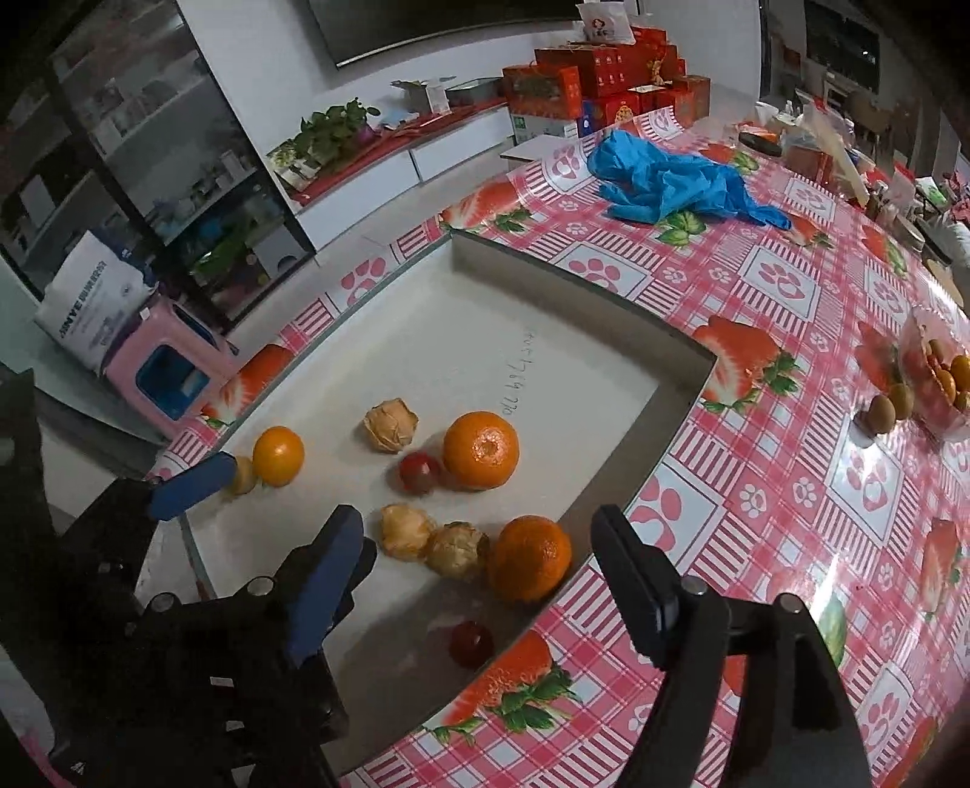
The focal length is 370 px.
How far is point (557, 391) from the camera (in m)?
0.214
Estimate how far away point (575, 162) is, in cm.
32.7
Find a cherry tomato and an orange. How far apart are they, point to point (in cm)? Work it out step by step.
Cherry tomato: at (473, 647), depth: about 14.2 cm
Orange: at (479, 453), depth: about 17.3 cm
Difference in the image plane: about 8.5 cm
Depth difference = 17.3 - 14.2 = 3.1 cm
Total distance = sqrt(difference in the image plane^2 + depth difference^2) = sqrt(8.5^2 + 3.1^2) = 9.0 cm
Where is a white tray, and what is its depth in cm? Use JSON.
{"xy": [470, 321], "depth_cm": 25.5}
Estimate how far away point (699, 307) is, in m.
0.227
